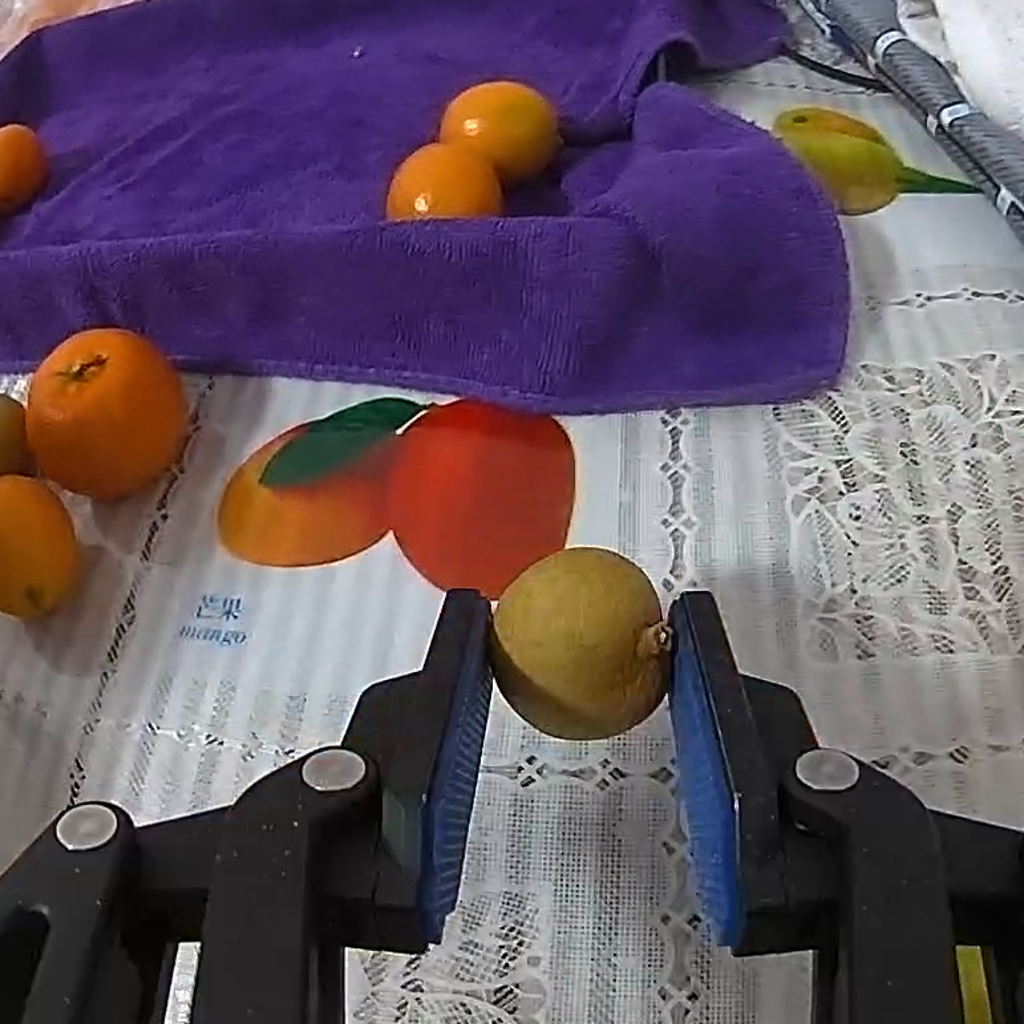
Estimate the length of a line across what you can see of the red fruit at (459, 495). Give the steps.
Physical span ~ 4.2 cm
Edge pixels: (388, 481), (569, 517)
Apparent span = sqrt((569 - 388)**2 + (517 - 481)**2) = 185 px
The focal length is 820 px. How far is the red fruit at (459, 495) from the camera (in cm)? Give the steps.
Distance = focal length * physical span / apparent span = 820 * 4.2 / 185 = 18.6 cm
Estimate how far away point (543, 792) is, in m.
0.135
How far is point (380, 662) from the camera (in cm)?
15.3
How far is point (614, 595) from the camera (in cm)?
10.8
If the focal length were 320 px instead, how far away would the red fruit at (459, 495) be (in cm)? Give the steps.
Distance = focal length * physical span / apparent span = 320 * 4.2 / 185 = 7.3 cm
